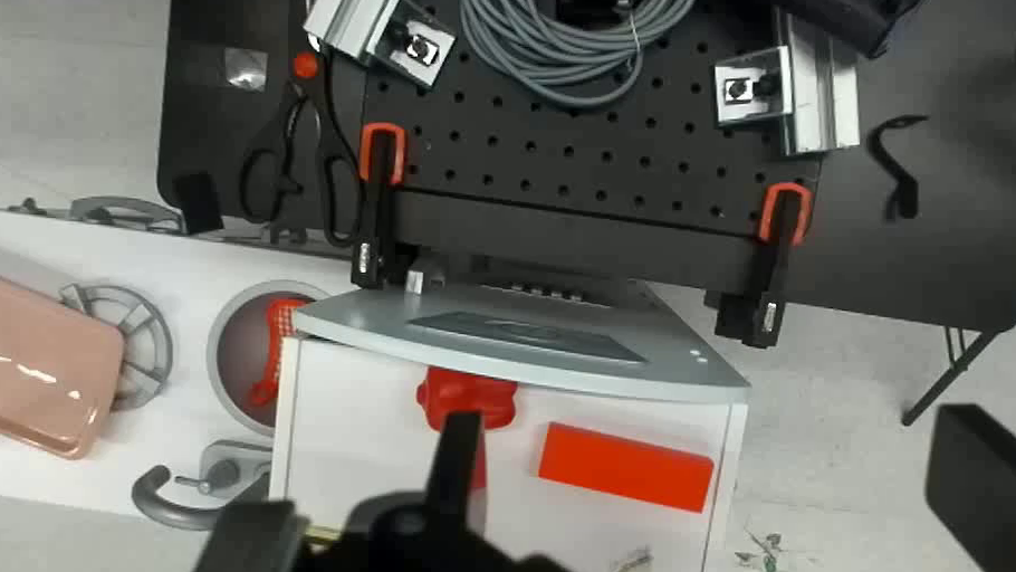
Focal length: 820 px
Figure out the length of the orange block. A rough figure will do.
About 4 inches.
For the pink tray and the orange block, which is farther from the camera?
The pink tray.
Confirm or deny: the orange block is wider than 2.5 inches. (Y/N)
N.
